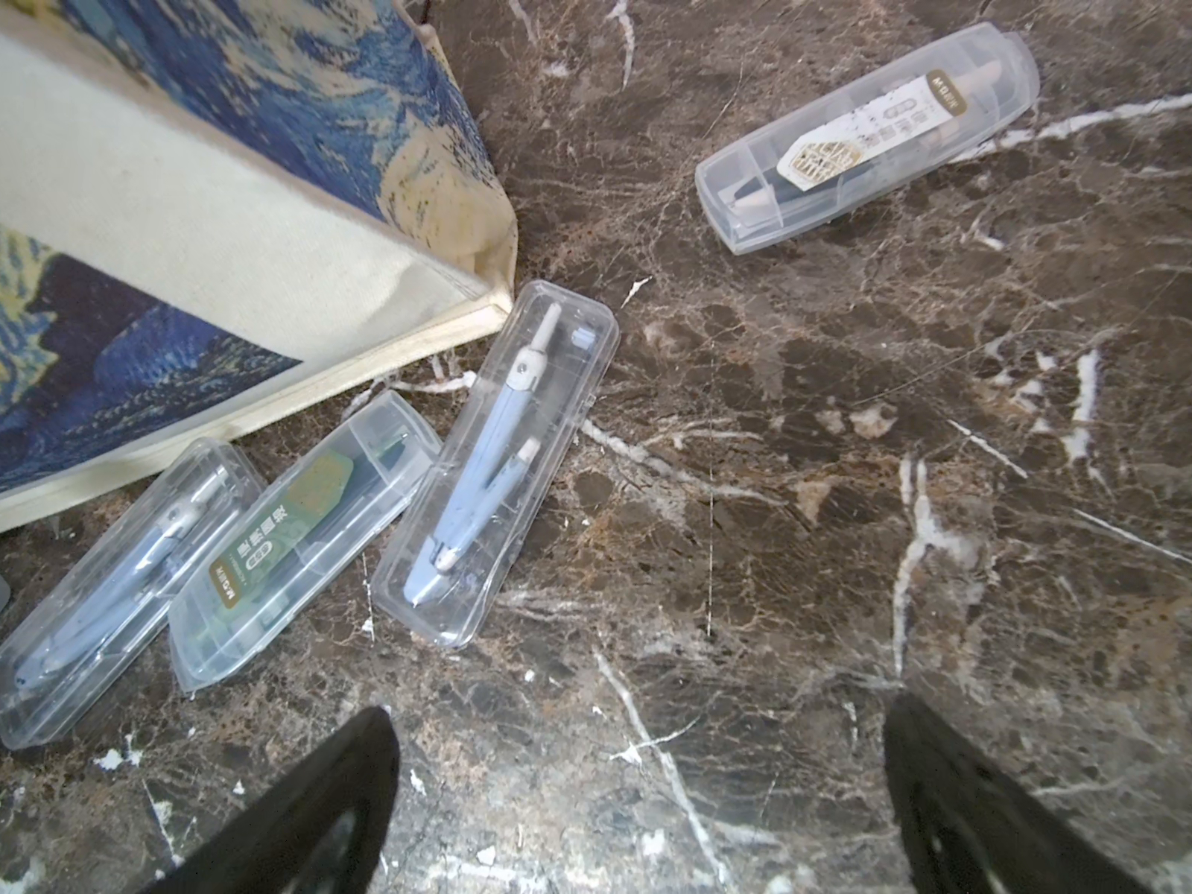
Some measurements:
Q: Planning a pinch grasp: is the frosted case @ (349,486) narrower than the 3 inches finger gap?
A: Yes
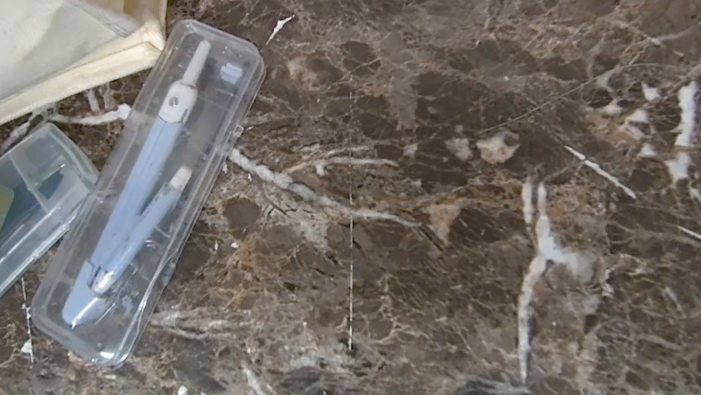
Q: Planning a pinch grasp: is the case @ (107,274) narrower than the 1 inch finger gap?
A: No
